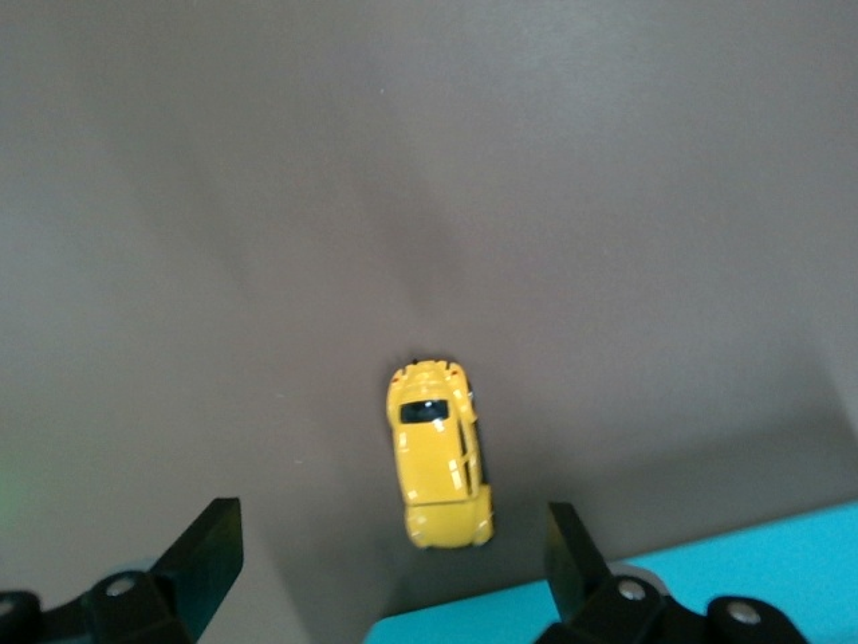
Is a rightward sweep from the image centre the one that risks meeting the bin seen at (x=697, y=576)?
a: no
b: yes

b: yes

If a hand at the photo's centre reaches for the bin seen at (x=697, y=576), does it go right or left?
a: right
b: left

a: right

